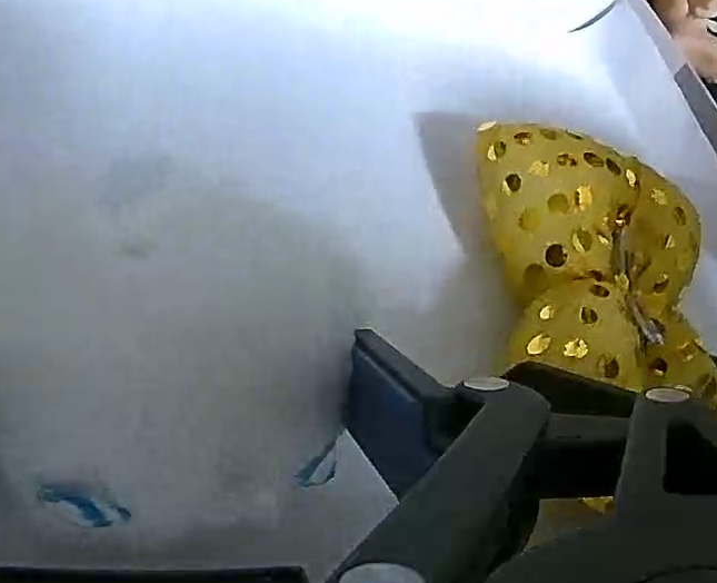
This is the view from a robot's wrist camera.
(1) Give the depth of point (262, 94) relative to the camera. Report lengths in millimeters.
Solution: 237 mm
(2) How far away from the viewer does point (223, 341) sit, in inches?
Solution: 7.4 in
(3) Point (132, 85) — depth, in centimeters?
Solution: 21.7 cm
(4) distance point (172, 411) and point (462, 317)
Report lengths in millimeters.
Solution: 84 mm
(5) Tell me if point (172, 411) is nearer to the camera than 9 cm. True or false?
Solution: false
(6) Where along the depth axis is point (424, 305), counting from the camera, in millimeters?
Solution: 218 mm
